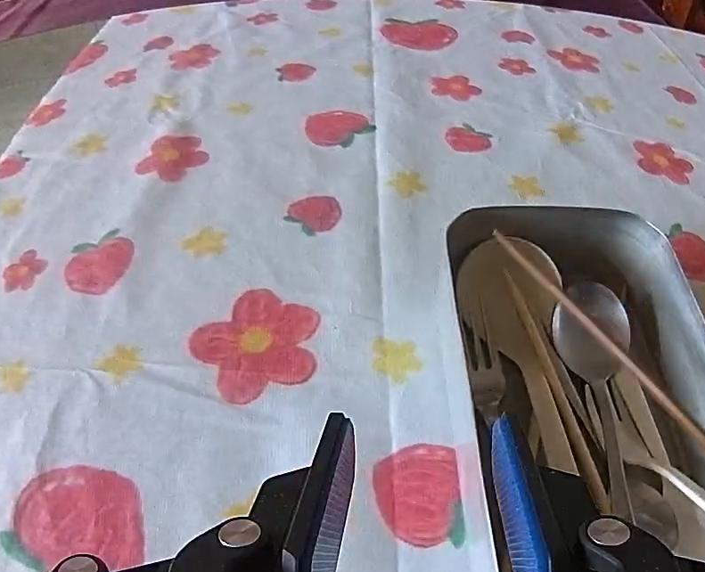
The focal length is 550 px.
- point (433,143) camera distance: 39.0 cm
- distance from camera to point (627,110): 43.2 cm
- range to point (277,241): 32.9 cm
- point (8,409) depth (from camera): 25.7 cm
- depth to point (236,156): 38.6 cm
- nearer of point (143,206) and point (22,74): point (143,206)
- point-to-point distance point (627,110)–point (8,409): 52.4 cm
